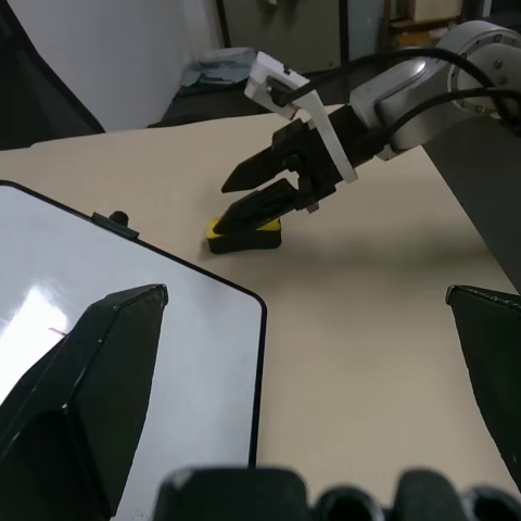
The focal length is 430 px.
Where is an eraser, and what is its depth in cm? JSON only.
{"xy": [265, 238], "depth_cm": 39.0}
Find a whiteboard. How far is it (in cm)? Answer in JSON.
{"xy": [18, 265], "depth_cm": 23.9}
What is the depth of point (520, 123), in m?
0.308
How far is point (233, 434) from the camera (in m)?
0.248
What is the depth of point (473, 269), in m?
0.346
